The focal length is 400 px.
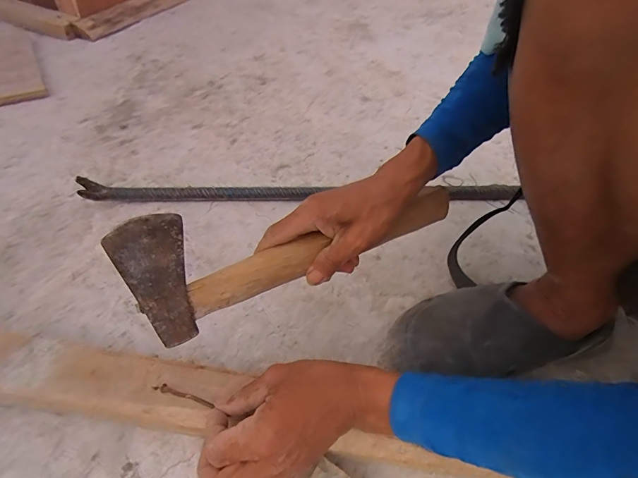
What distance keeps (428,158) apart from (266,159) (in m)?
0.37

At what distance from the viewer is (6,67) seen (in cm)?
79.8

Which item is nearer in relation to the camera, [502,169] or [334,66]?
[502,169]

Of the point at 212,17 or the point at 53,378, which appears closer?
the point at 53,378

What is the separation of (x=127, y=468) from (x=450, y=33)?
3.789 feet

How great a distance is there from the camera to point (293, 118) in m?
0.77

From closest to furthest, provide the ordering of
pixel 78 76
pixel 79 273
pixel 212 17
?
pixel 79 273, pixel 78 76, pixel 212 17

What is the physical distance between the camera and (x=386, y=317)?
47.7 centimetres

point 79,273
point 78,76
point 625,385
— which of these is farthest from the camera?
point 78,76

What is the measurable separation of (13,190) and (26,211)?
57 millimetres

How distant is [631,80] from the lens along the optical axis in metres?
0.17

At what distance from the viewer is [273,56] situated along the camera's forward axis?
3.111 ft

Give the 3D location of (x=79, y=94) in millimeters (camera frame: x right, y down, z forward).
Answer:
(-464, -279, 765)

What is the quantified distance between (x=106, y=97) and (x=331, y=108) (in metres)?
0.44

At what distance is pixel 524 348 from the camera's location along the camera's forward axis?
1.311 ft

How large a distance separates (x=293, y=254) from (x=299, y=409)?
0.14 meters

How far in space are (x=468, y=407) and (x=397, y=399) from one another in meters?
0.05

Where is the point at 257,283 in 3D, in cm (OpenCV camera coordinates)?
(-5.7, 4.1, 36.2)

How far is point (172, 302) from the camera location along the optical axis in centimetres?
33.2

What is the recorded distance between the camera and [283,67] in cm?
90.9

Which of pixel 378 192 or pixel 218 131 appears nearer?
pixel 378 192

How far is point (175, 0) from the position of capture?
3.684 ft

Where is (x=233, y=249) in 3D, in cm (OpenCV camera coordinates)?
(-11.6, 1.4, 54.0)
